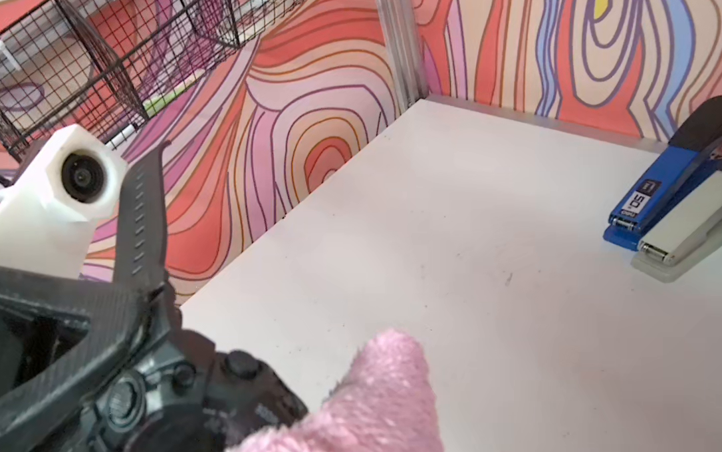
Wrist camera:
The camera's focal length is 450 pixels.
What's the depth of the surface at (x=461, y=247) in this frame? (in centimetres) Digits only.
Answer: 56.5
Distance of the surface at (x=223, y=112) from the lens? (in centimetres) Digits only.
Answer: 62.1
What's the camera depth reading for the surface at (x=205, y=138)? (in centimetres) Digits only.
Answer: 61.6
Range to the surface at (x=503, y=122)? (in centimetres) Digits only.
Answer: 69.8
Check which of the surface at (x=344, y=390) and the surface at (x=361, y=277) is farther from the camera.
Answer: surface at (x=361, y=277)
